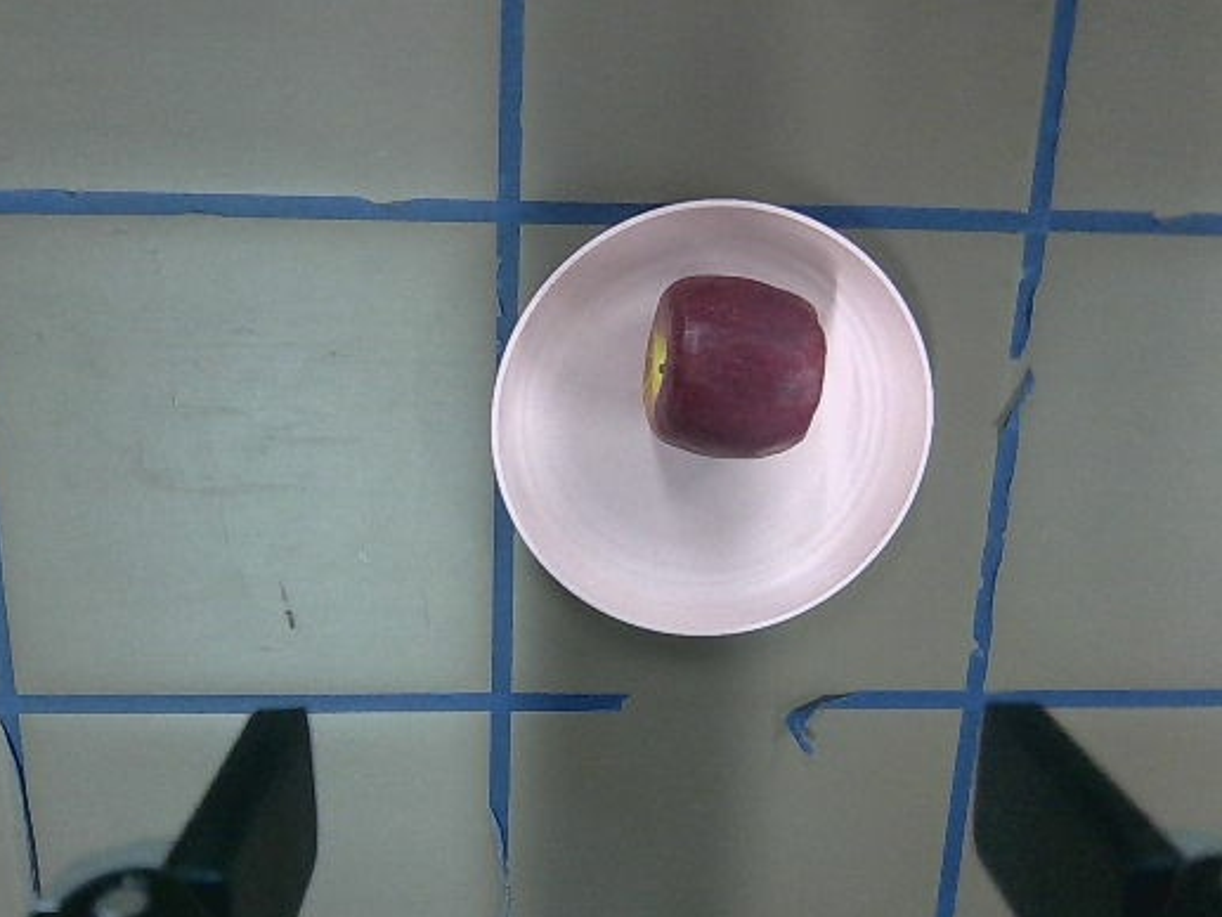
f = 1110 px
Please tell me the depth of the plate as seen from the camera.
Depth: 528 mm.
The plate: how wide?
Probably around 197 mm.
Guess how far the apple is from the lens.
That's 431 mm.
